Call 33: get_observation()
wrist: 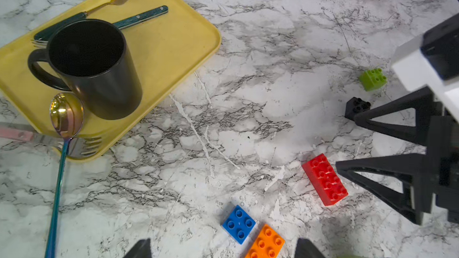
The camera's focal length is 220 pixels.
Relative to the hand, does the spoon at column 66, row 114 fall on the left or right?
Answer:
Left
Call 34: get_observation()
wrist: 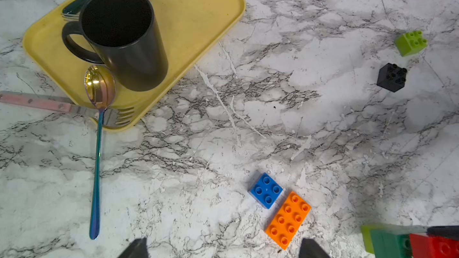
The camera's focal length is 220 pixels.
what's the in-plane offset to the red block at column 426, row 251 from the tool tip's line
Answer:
18.3cm to the right and 9.0cm down
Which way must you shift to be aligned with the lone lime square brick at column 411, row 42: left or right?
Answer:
Right
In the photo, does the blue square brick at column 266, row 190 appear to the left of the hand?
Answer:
No
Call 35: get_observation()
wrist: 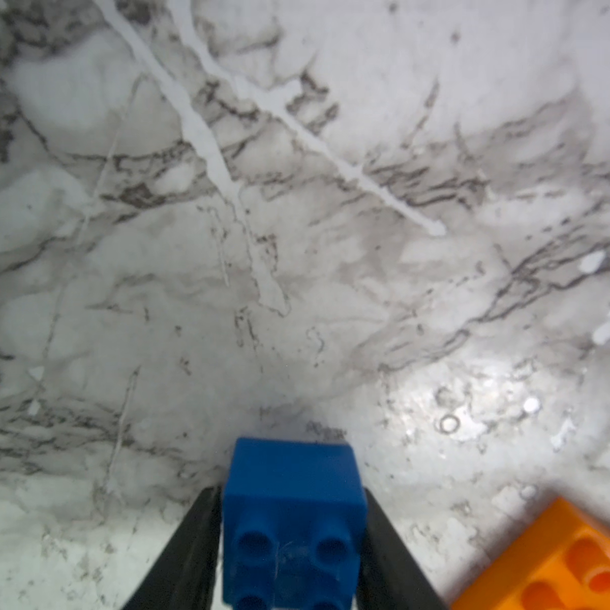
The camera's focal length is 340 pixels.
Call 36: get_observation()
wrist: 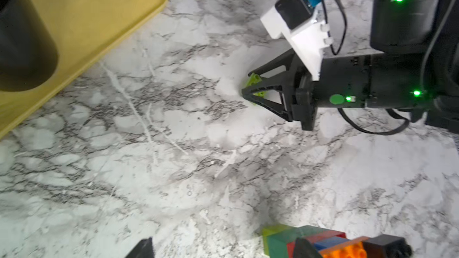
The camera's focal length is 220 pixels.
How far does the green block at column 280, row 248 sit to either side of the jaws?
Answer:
6.3cm to the right
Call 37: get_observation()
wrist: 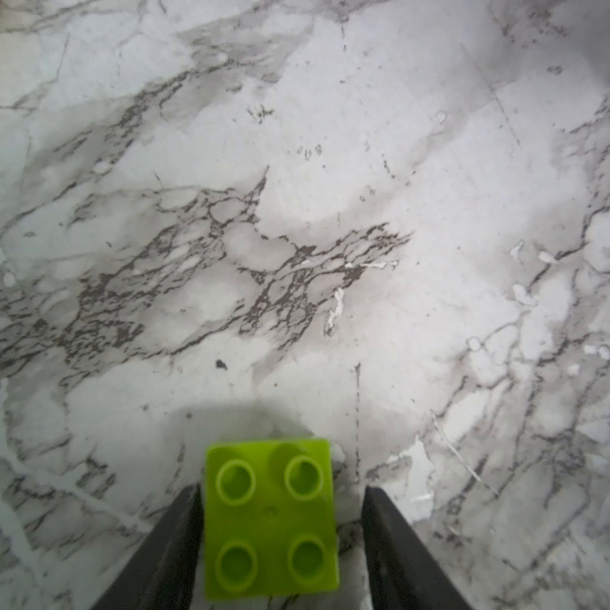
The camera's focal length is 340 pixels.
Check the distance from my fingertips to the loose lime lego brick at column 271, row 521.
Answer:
About 1.7cm
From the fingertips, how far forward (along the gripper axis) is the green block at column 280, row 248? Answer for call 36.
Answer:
About 8.6cm
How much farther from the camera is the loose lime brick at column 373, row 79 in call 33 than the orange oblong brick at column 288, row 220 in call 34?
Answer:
11.1cm
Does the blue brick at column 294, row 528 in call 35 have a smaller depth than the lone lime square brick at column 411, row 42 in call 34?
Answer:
Yes
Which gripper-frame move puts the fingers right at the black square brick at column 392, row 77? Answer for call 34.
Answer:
26.3cm to the right, 0.3cm up and 26.5cm forward
